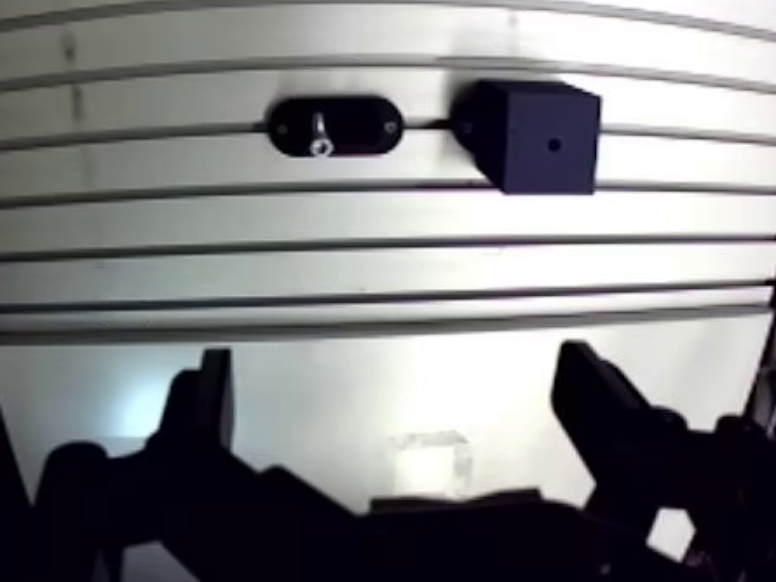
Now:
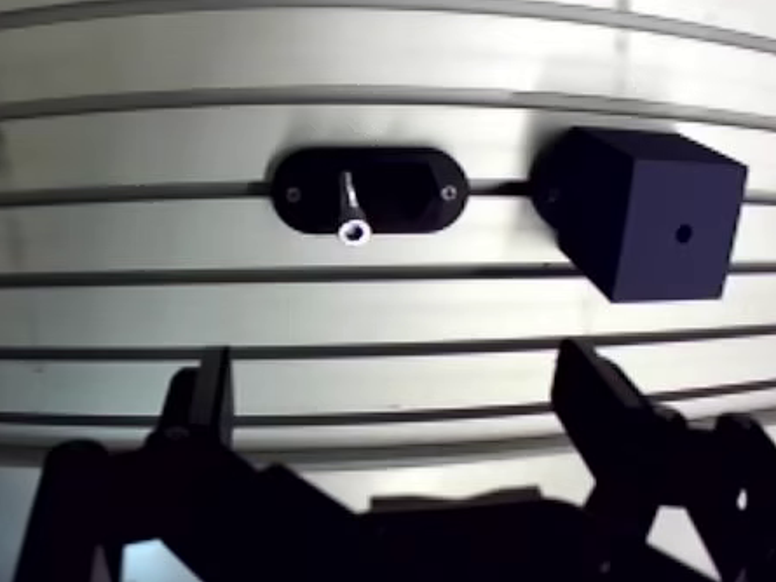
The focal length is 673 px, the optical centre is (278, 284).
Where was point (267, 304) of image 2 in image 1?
[267, 209]
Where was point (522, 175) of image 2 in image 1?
[444, 114]
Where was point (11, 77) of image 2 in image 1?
[88, 52]
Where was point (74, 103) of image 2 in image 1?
[132, 71]
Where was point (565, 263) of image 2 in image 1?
[483, 180]
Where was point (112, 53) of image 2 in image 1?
[159, 36]
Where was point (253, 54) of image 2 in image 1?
[254, 36]
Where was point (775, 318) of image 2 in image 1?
[669, 228]
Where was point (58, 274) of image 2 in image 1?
[117, 192]
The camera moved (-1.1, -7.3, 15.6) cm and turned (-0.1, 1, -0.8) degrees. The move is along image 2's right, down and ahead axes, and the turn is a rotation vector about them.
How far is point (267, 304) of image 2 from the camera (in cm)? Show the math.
Same point in image 1: (267, 209)
Lens distortion: small
With the camera's turn undone = (267, 209) rotated by (0.1, -1, 0.8) degrees = (256, 208)
Parallax in y = 208 − 304 = -96 px
Pixels from centre = 208 − 284 = -76 px
Depth = (focal length × move down − pixels from centre × move ahead) / parallax = (673 × (-7.3) − (-76) × 15.6) / (-96) = (-4912.9 − (-1185.6)) / (-96) = -3727.3 / (-96) = 38.8 cm
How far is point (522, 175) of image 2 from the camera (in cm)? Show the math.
Same point in image 1: (444, 114)
Lens distortion: too large to triangulate
Estimated depth ≈ 35.0 cm
